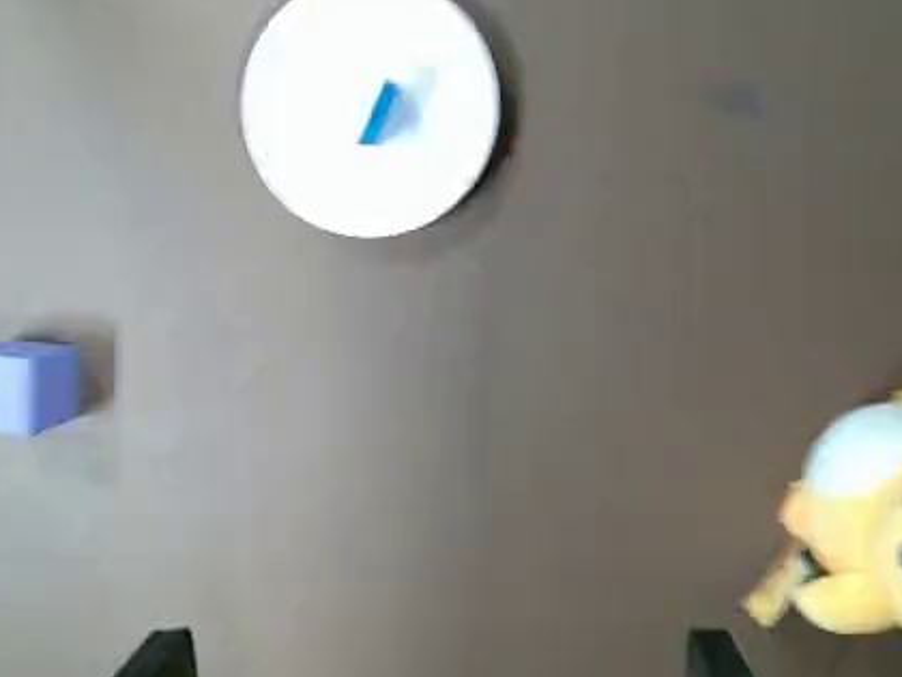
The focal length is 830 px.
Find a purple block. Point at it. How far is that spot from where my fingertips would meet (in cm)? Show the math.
Where the fingertips would meet: at (449, 636), depth ≈ 15.6 cm
Purple block: at (16, 385), depth ≈ 61.2 cm
Forward = object depth − fingertip depth = 61.2 − 15.6 = 45.6 cm
Right of the fingertips ≈ -34.6 cm
Down from the fingertips ≈ -2.5 cm
Distance = √(forward² + right² + down²) = √(45.6² + (-34.6)² + (-2.5)²) = 57.3 cm
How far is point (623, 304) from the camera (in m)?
0.615
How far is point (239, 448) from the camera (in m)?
0.664
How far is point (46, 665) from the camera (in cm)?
71.1
